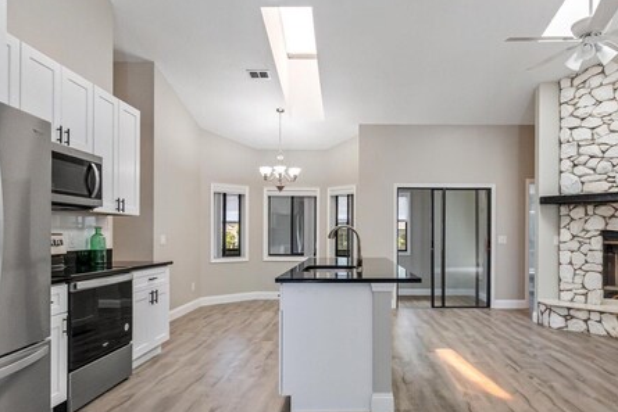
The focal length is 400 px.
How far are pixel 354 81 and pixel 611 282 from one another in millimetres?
4179

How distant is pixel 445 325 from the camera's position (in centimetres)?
518

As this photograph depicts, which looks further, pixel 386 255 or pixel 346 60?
pixel 386 255

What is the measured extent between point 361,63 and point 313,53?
1365 mm

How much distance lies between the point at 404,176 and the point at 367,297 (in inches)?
168

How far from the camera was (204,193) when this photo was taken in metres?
7.27

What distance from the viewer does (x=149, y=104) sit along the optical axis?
5.34m

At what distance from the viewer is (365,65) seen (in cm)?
510

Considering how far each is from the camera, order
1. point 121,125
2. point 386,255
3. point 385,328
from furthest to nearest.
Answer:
point 386,255, point 121,125, point 385,328

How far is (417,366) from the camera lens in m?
3.54

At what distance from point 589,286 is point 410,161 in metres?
3.19

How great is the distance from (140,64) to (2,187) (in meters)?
3.91

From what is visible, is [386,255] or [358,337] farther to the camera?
[386,255]

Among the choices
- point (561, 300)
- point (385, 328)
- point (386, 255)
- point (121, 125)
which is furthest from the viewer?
point (386, 255)

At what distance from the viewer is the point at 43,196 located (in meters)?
2.31

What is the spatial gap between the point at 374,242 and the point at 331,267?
3.06m

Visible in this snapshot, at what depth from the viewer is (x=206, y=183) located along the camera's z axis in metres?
7.31

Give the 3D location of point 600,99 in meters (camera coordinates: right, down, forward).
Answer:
(3.67, -1.34, 4.82)

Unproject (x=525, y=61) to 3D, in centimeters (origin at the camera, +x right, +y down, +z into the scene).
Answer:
(267, -176, 483)

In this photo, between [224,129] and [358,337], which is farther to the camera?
[224,129]

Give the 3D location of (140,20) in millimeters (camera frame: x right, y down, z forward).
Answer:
(-1726, -1931, 4613)

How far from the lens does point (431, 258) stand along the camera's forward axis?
648 centimetres

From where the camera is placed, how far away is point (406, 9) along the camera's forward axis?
4060mm
